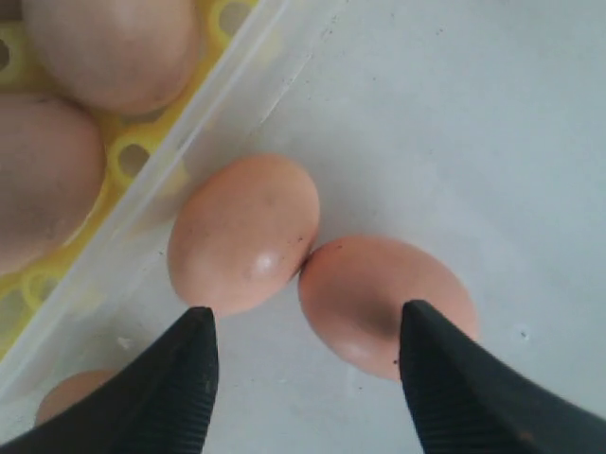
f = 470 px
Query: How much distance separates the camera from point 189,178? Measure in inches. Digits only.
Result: 6.1
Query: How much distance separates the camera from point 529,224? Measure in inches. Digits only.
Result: 6.7
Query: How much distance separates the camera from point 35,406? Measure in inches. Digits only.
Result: 7.6
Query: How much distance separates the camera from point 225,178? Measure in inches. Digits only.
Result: 5.8
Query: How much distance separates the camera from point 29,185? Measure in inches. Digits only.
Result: 4.6
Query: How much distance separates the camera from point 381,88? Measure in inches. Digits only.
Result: 6.5
